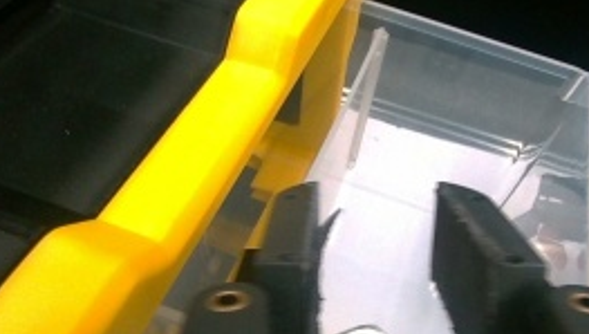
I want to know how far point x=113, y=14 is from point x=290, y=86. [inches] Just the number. 2
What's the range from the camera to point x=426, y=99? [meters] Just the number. 0.18
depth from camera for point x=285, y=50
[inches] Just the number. 5
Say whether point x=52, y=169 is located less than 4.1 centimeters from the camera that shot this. No
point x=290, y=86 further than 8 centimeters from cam Yes
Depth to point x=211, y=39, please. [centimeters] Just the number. 12
